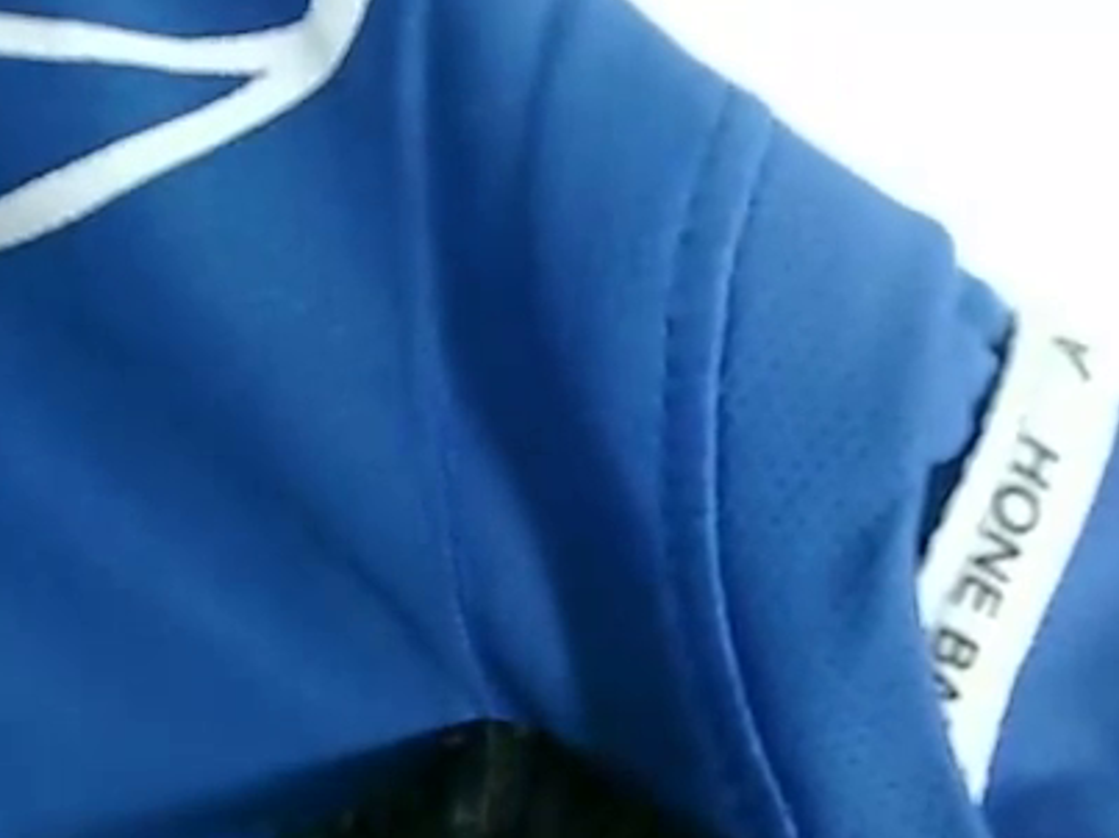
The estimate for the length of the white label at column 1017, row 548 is 3.5 cm.
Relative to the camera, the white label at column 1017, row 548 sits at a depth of 11.3 cm.
